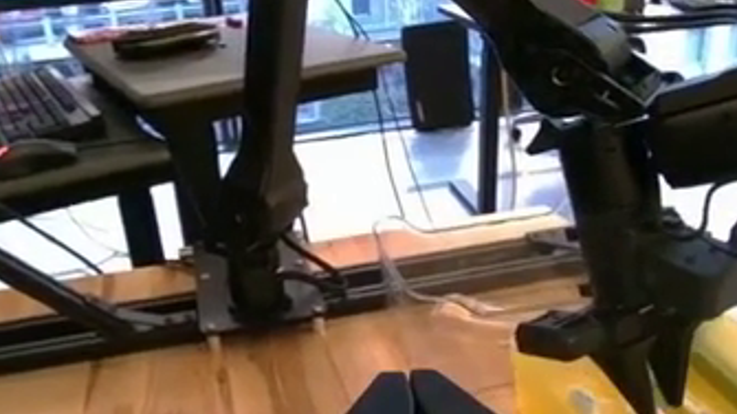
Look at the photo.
Q1. From where this photo was taken, how far away is the point at [5, 311]?
A1. approx. 75.8 cm

Q2. Out of the point at [388, 300] and the point at [436, 113], which one is the farther away?
A2. the point at [436, 113]

Q3. The point at [5, 311] is how far from the point at [491, 166]?
A3. approx. 237.5 cm

